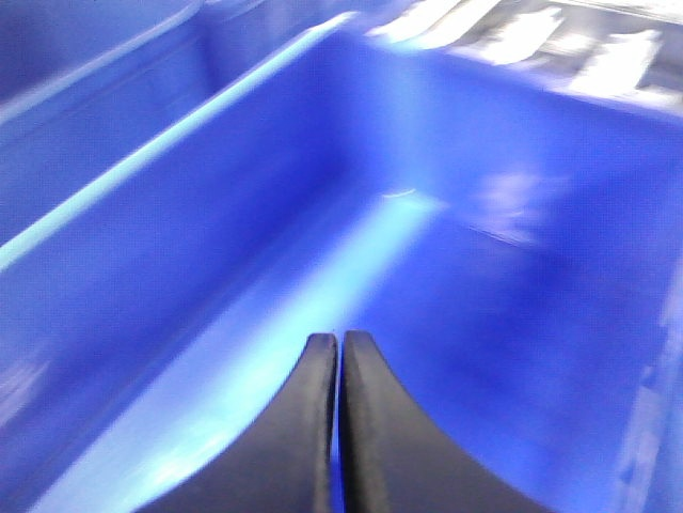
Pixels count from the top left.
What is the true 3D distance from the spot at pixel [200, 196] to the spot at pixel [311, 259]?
Approximately 13 centimetres
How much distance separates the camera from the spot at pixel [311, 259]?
Approximately 53 centimetres
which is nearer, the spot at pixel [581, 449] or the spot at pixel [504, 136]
The spot at pixel [581, 449]
